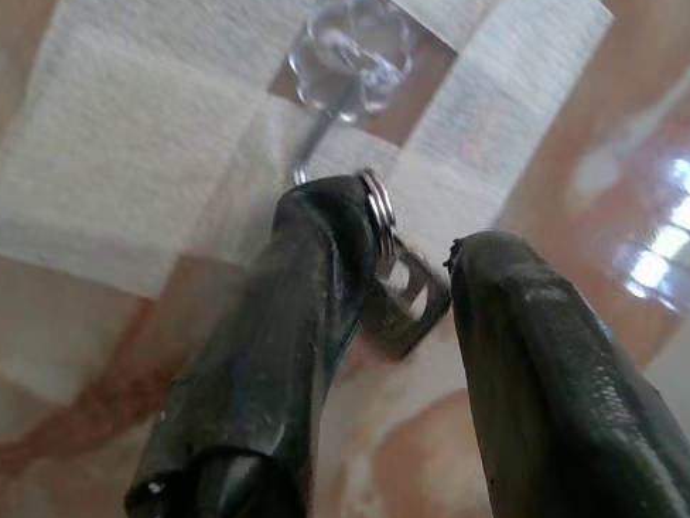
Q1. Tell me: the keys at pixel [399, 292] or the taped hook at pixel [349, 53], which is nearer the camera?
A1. the taped hook

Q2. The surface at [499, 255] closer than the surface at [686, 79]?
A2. yes

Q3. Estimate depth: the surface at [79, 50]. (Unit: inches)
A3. 3.3 in

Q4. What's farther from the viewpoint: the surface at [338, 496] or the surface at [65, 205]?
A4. the surface at [338, 496]

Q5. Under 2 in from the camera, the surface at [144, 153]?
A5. no

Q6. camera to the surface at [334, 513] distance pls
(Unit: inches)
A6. 6.5 in

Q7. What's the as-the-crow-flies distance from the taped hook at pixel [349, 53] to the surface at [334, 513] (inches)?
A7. 5.0 in

